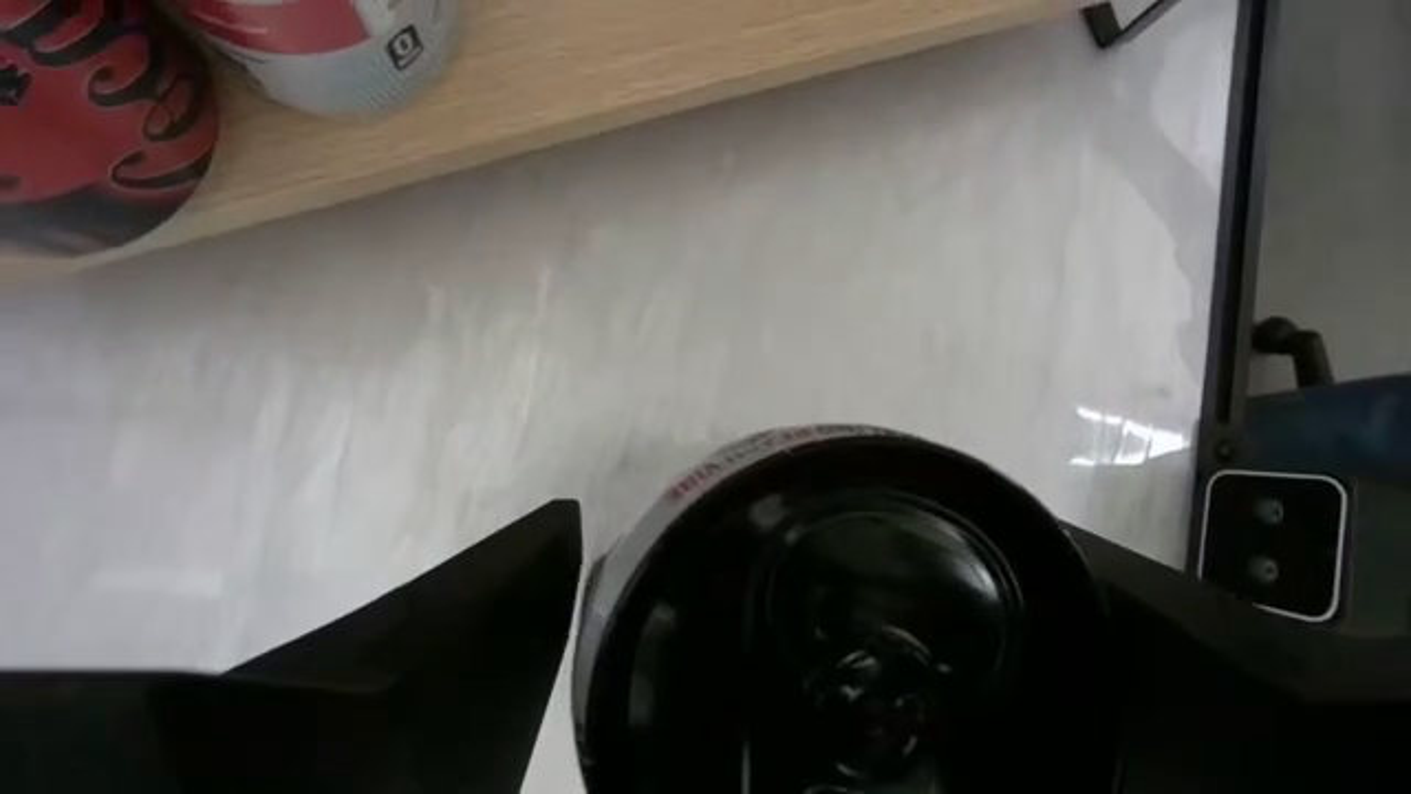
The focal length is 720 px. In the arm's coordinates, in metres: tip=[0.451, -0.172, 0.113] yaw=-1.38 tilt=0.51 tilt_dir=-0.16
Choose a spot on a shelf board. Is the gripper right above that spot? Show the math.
Shelf board: at (569, 69)
Going straight down, the gripper lands at: (778, 528)
Gap right in the image ≈ -0.034 m
Gap up in the image ≈ 0.112 m
Image right, in the arm's axes = (cos(yaw), sin(yaw)) = (cos(-1.38), sin(-1.38)) = (0.190, -0.982)
Image up, in the arm's axes = (-sin(yaw), cos(yaw)) = (0.982, 0.190)
Move = gap right × image right + gap up × image up = -0.034 × (0.190, -0.982) + 0.112 × (0.982, 0.190) = (0.104, 0.055) m
Target = tip + move = (0.451, -0.172) + (0.104, 0.055) = (0.555, -0.117) m
Length of the move = √(0.104² + 0.055²) = 0.118 m
Lined up (within 0.02 m)? 0.118 ≥ 0.02, so no
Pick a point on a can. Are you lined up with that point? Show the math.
Can: at (340, 56)
Going straight down, the gripper lands at: (778, 528)
Gap right in the image ≈ -0.081 m
Gap up in the image ≈ 0.094 m
Image right, in the arm's axes = (cos(yaw), sin(yaw)) = (cos(-1.38), sin(-1.38)) = (0.190, -0.982)
Image up, in the arm's axes = (-sin(yaw), cos(yaw)) = (0.982, 0.190)
Move = gap right × image right + gap up × image up = -0.081 × (0.190, -0.982) + 0.094 × (0.982, 0.190) = (0.077, 0.097) m
Target = tip + move = (0.451, -0.172) + (0.077, 0.097) = (0.528, -0.075) m
Length of the move = √(0.077² + 0.097²) = 0.124 m
Lined up (within 0.02 m)? 0.124 ≥ 0.02, so no
